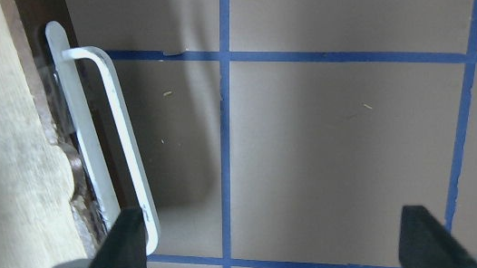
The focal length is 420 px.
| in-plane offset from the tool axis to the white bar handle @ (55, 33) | 5.5 inches to the left / 2.6 inches up |
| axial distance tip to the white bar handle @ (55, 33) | 5.6 inches |
